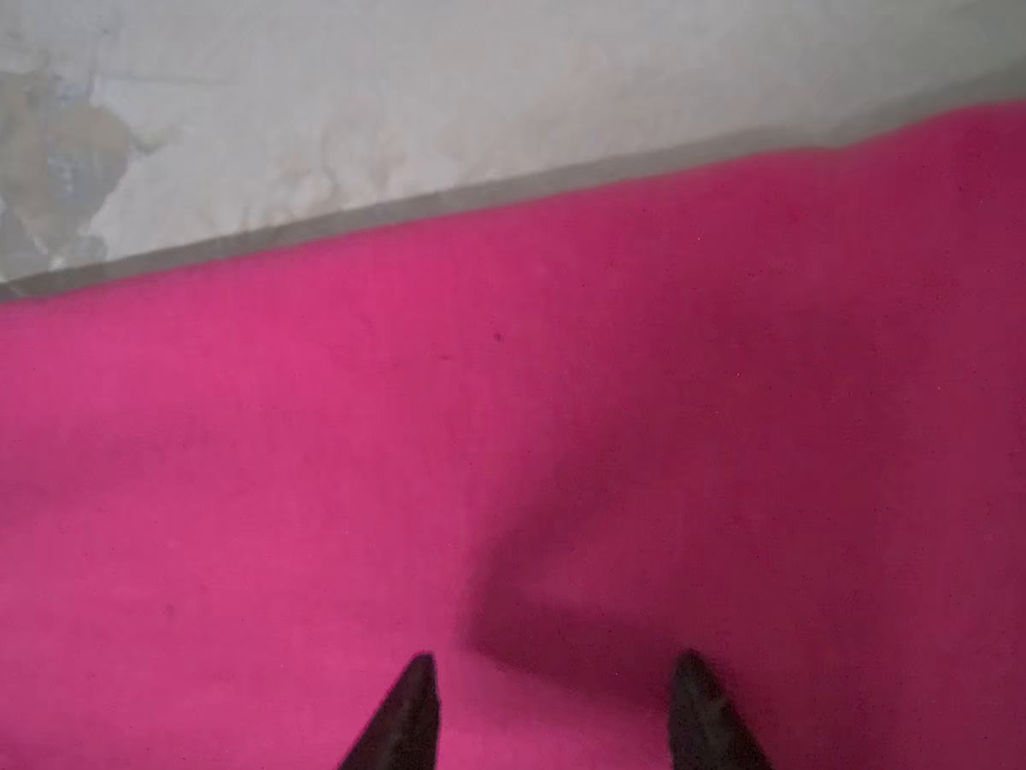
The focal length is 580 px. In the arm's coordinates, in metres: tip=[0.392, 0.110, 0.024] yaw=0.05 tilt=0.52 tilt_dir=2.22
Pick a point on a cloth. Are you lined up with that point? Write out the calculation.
Cloth: at (917, 418)
Where the gripper would land: (559, 672)
Error right in the picture ~ 0.055 m
Error up in the picture ~ 0.042 m
Picture right, in the arm's axes = (cos(yaw), sin(yaw)) = (cos(0.05), sin(0.05)) = (0.999, 0.050)
Picture up, in the arm's axes = (-sin(yaw), cos(yaw)) = (-0.050, 0.999)
Move = error right * picture right + error up * picture up = 0.055 * (0.999, 0.050) + 0.042 * (-0.050, 0.999) = (0.053, 0.045) m
Target = tip + move = (0.392, 0.110) + (0.053, 0.045) = (0.445, 0.155) m
Length of the move = sqrt(0.053**2 + 0.045**2) = 0.070 m
Lined up (within 0.02 m)? 0.070 >= 0.02, so no
